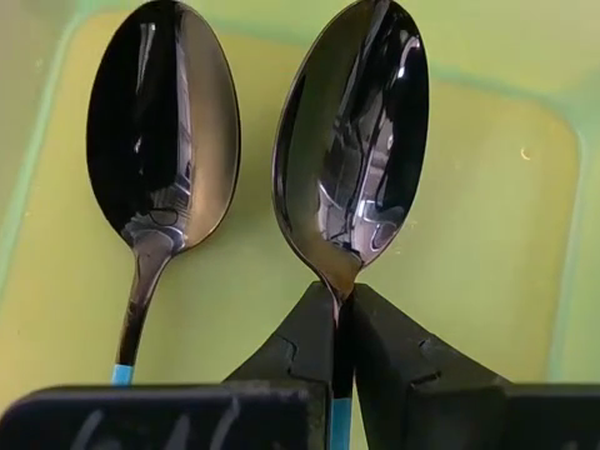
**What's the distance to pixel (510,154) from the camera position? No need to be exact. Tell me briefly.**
It's roughly 124 millimetres from the lens.

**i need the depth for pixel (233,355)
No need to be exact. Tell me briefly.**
Depth: 115 millimetres.

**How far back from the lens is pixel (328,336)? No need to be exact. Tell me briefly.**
73 millimetres or so.

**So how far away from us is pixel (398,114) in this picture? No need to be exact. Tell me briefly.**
Roughly 90 millimetres from the viewpoint.

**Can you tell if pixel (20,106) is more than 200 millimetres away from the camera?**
No.

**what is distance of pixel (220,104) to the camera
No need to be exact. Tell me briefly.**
About 98 millimetres.

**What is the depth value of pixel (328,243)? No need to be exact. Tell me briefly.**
It's about 93 millimetres away.

